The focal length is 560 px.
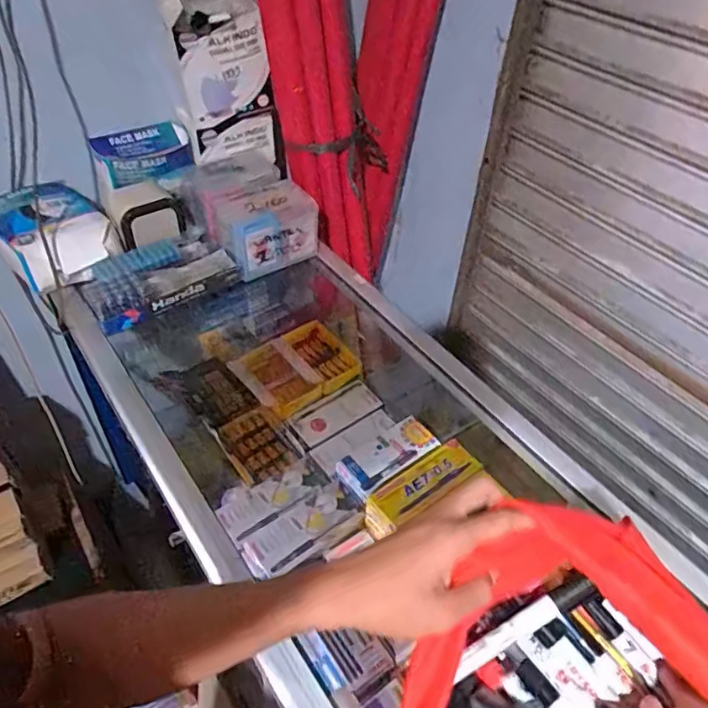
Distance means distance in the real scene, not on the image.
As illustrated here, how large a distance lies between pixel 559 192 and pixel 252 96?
49.5 cm

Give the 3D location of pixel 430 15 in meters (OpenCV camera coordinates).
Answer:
(0.131, -0.577, 0.956)

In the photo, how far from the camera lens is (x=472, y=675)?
1.356 feet

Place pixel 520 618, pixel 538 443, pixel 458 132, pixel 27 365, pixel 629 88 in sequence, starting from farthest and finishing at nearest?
pixel 458 132 → pixel 27 365 → pixel 629 88 → pixel 538 443 → pixel 520 618

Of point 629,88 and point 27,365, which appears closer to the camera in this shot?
point 629,88

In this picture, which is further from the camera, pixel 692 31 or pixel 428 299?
pixel 428 299

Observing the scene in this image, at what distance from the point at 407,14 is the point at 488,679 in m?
0.958

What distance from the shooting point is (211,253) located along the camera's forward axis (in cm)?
77.4

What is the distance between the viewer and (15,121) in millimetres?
871

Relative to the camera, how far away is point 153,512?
1.237m

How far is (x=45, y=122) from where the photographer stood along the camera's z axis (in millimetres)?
830

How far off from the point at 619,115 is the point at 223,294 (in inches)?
26.08

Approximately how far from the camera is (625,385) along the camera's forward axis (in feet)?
3.199

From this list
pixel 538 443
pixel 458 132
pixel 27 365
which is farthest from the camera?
pixel 458 132

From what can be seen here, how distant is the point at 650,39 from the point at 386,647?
78.1 centimetres

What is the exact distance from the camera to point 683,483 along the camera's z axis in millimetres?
935

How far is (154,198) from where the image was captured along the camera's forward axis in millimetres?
780

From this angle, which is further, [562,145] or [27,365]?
[27,365]

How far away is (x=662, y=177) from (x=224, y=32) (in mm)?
611

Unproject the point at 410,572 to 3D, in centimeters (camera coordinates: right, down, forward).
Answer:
(3.7, 14.4, 37.0)

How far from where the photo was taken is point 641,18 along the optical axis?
0.658m

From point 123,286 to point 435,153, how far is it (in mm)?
800

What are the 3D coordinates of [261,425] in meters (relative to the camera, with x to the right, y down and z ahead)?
(-0.143, 0.110, 0.860)
